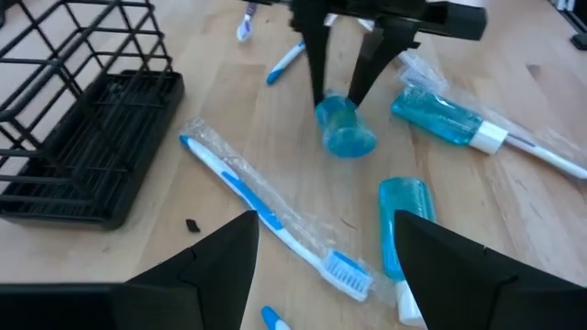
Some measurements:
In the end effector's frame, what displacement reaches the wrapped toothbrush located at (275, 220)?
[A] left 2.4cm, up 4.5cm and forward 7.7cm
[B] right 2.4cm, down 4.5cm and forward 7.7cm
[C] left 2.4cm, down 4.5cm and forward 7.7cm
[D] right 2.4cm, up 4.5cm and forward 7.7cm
C

